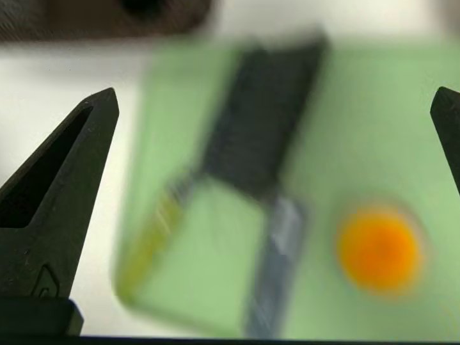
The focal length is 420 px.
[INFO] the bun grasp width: 2 inches
